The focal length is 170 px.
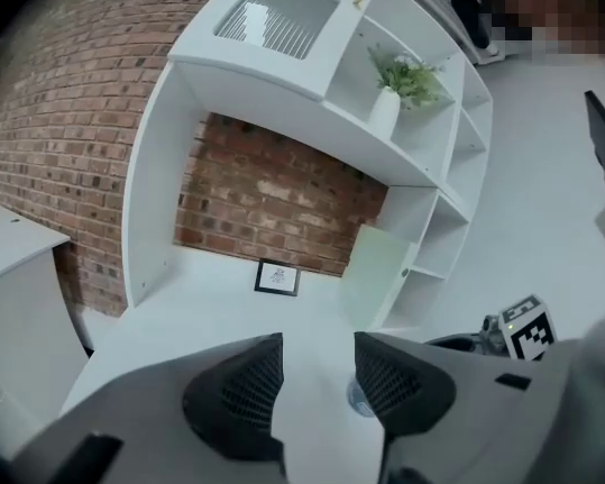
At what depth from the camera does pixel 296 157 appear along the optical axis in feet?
1.913

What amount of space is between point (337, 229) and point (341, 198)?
13.4 cm

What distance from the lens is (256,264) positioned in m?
0.579

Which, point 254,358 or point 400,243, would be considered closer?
point 254,358

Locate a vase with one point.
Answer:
[393, 89]

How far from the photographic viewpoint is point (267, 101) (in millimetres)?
309

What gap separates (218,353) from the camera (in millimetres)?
64

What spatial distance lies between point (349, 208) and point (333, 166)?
0.606ft

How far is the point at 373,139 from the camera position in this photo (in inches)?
12.98

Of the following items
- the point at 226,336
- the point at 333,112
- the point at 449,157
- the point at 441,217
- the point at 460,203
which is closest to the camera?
the point at 333,112

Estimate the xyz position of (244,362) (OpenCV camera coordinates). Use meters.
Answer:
(-0.026, 0.051, 0.061)

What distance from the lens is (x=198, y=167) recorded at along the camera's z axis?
51.2 cm

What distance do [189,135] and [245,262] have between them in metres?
0.426

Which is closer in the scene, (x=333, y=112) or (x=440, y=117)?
(x=333, y=112)

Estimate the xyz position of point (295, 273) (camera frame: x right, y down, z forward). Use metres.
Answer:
(-0.026, 0.115, 0.614)

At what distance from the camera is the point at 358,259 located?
60.2cm

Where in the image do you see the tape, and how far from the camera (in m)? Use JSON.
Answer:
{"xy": [357, 398], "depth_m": 0.238}

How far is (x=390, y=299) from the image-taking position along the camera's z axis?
451 mm

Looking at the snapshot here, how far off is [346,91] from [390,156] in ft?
1.131
